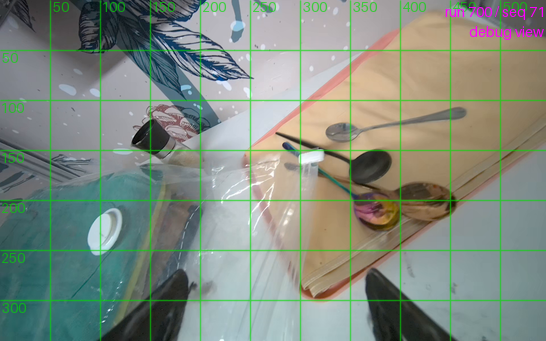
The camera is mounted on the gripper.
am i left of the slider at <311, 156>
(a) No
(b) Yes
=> b
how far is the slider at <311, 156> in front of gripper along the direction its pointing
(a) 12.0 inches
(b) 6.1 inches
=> b
